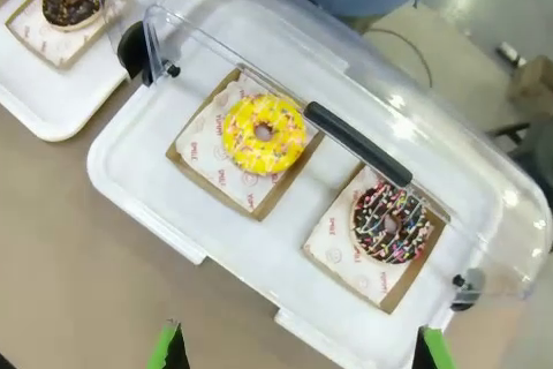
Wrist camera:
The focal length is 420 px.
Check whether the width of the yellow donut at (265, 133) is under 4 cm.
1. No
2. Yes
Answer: 1.
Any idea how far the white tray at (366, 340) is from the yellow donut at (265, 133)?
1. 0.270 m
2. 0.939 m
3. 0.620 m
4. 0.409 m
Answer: 1.
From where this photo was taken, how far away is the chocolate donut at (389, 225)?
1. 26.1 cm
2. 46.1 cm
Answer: 2.
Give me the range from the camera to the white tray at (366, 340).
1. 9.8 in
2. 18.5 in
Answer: 2.
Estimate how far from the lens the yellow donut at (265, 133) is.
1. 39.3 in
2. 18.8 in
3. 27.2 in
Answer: 2.
